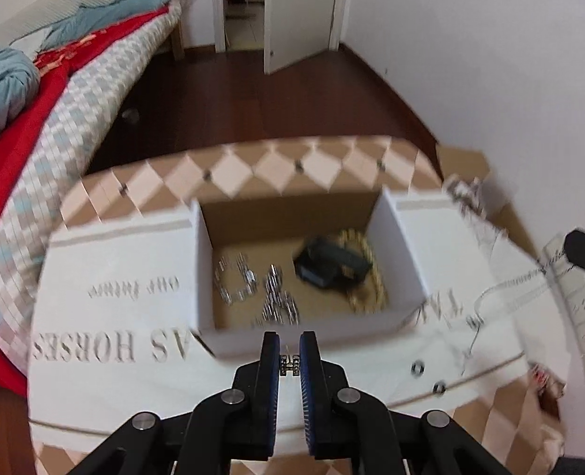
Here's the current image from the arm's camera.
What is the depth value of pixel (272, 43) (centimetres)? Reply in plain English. By my estimate, pixel (272, 43) is 140.3 centimetres from the camera.
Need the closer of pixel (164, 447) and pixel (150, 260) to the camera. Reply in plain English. Pixel (164, 447) and pixel (150, 260) differ in depth, and the closer of them is pixel (164, 447).
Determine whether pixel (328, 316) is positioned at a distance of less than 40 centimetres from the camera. yes
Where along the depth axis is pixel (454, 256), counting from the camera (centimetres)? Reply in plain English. Relative to the camera, pixel (454, 256) sits at a depth of 31.9 centimetres.
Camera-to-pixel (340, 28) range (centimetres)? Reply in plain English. From where the picture was taken, pixel (340, 28) is about 180.1 centimetres away.
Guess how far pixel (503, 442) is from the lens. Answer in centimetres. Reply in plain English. The distance between the camera and pixel (503, 442) comes out to 18.6 centimetres.
